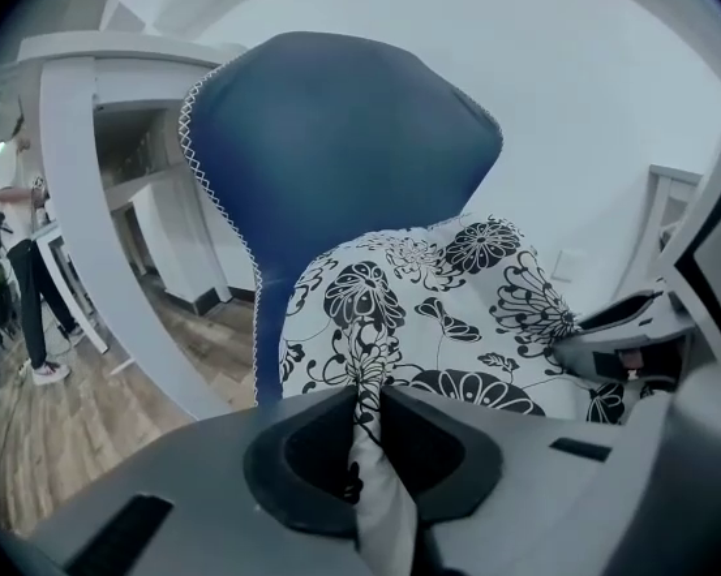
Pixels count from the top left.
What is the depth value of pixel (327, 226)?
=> 241 mm
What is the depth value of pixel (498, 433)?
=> 50 mm
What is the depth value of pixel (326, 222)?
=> 238 mm
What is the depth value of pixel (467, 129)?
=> 228 mm
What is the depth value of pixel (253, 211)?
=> 203 mm
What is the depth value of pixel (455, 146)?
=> 238 mm
